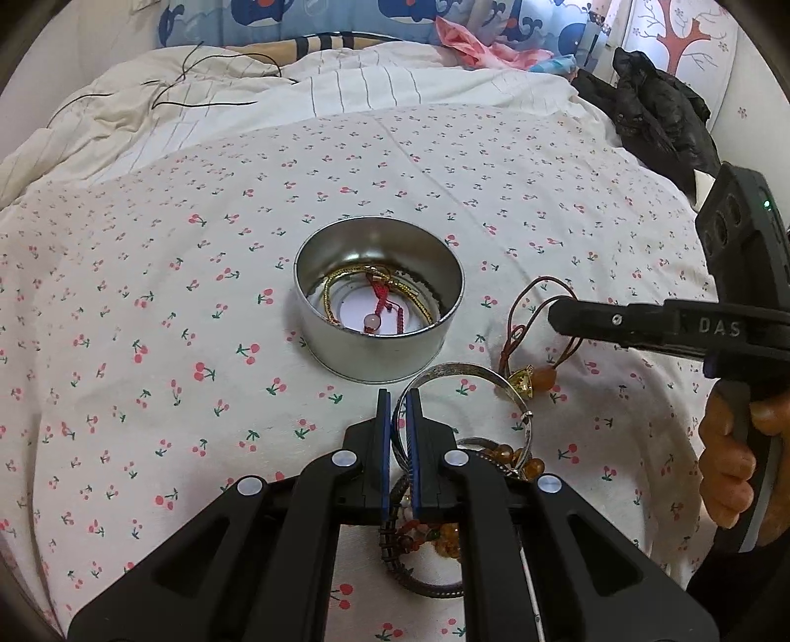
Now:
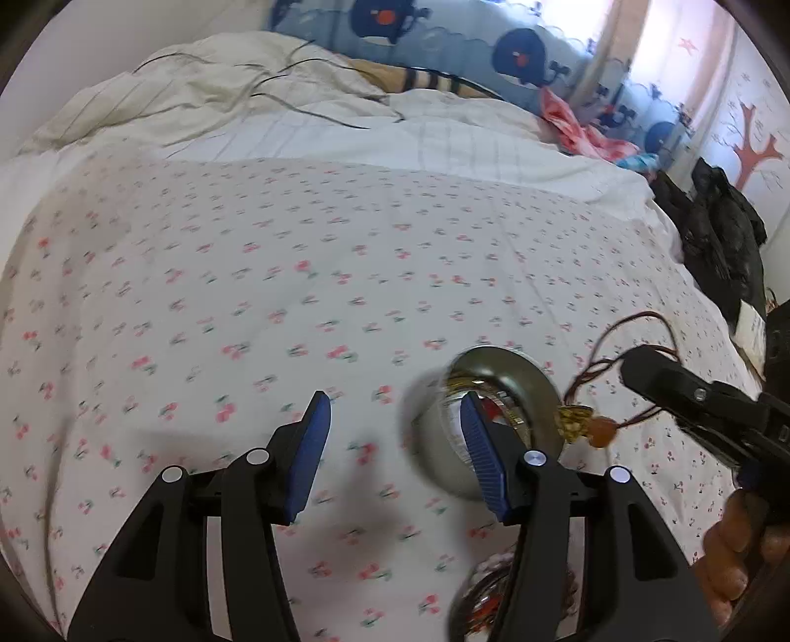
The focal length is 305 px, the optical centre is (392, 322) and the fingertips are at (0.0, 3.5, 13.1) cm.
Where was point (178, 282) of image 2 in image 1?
[101, 268]
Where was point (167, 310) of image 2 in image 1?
[95, 293]
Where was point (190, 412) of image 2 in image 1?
[116, 367]
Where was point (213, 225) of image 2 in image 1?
[127, 218]
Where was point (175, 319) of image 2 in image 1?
[101, 297]
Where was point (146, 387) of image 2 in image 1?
[84, 360]
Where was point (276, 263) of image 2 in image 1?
[176, 226]
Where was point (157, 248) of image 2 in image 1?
[86, 253]
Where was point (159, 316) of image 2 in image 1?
[89, 300]
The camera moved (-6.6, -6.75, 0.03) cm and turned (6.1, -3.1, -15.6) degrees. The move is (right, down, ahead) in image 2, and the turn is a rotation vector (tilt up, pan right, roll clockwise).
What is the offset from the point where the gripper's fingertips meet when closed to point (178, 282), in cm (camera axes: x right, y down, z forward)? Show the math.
Match in image 1: (101, 268)
Lens distortion: too large to triangulate
Estimated depth ≈ 20.8 cm
Right of the camera ≈ -18.0 cm
Down from the camera ≈ -3.3 cm
Offset = (right, down, depth) - fingertips = (-18.0, -3.3, 20.8) - (0.0, 3.5, 13.1) = (-18.0, -6.8, 7.7) cm
Would closing now pinch that exact spot? no
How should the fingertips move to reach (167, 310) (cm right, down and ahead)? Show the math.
Match in image 1: (95, 293)
Lens distortion: too large to triangulate
Estimated depth ≈ 19.3 cm
Right of the camera ≈ -17.9 cm
Down from the camera ≈ -0.9 cm
Offset = (right, down, depth) - fingertips = (-17.9, -0.9, 19.3) - (0.0, 3.5, 13.1) = (-17.9, -4.4, 6.2) cm
Would closing now pinch that exact spot? no
